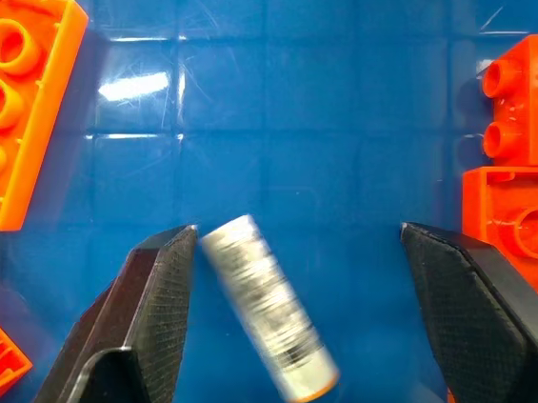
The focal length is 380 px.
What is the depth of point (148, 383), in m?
0.06
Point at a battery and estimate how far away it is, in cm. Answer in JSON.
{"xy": [269, 309], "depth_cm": 9.8}
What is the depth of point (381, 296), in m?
0.11
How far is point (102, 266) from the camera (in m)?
0.11
